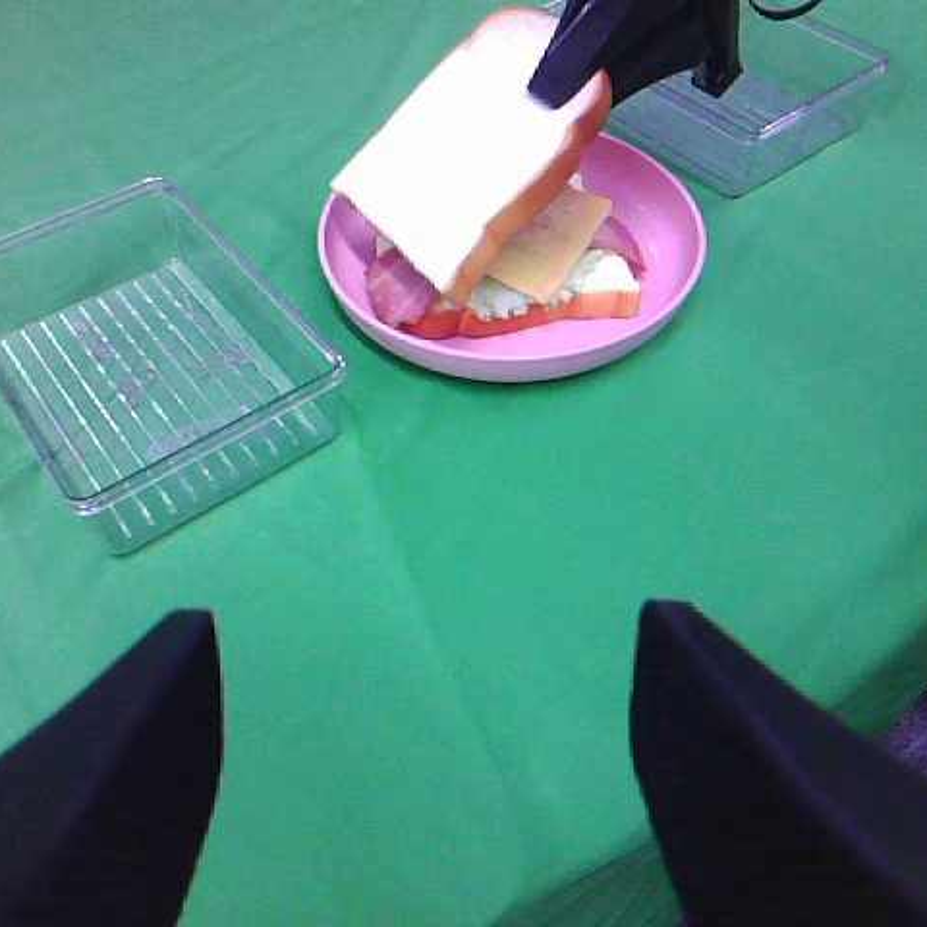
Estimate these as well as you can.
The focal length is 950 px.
How far should you strafe to line up with the sandwich located at column 495, row 242?
Options: left: 4 cm | right: 4 cm
Answer:
right: 4 cm
how much further does the gripper need to advance to be level with the sandwich located at column 495, row 242
Options: 74 cm | 35 cm
Answer:
35 cm
